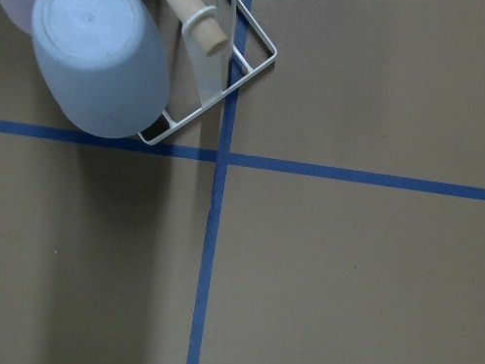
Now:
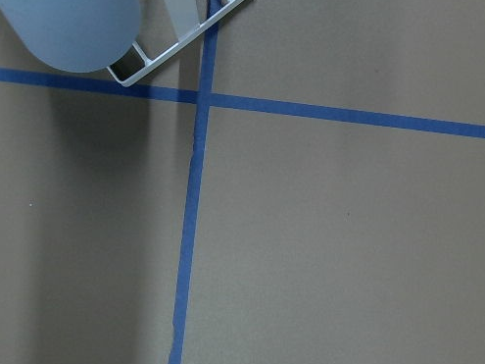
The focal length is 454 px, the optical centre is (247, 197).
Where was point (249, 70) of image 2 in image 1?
[265, 132]
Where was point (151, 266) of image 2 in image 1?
[167, 313]
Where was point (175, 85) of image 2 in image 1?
[197, 145]
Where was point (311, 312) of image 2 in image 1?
[317, 360]
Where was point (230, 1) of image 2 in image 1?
[250, 71]
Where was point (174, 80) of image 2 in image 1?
[196, 140]
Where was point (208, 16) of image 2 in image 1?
[229, 83]
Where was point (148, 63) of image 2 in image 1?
[173, 125]
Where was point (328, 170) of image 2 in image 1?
[336, 226]
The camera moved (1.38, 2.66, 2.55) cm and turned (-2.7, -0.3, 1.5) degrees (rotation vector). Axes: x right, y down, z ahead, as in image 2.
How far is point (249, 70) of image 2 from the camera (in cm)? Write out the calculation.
Same point in image 1: (265, 132)
Lens distortion: small
With the camera's turn undone = (265, 132) rotated by (2.7, 0.3, -1.5) degrees = (266, 110)
Parallax in y = 110 − 70 = 40 px
Pixels from centre = 110 − 197 = -87 px
Depth = (focal length × move down − pixels from centre × move ahead) / parallax = (454 × 2.66 − (-87) × 2.55) / 40 = (1207.64 − (-221.85)) / 40 = 1429.49 / 40 = 35.7 cm
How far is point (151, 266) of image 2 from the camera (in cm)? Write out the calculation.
Same point in image 1: (167, 313)
Lens distortion: small
With the camera's turn undone = (167, 313) rotated by (2.7, 0.3, -1.5) degrees = (173, 292)
Parallax in y = 292 − 266 = 26 px
Pixels from centre = 292 − 197 = 95 px
Depth = (focal length × move down − pixels from centre × move ahead) / parallax = (454 × 2.66 − 95 × 2.55) / 26 = (1207.64 − 242.25) / 26 = 965.39 / 26 = 37.1 cm
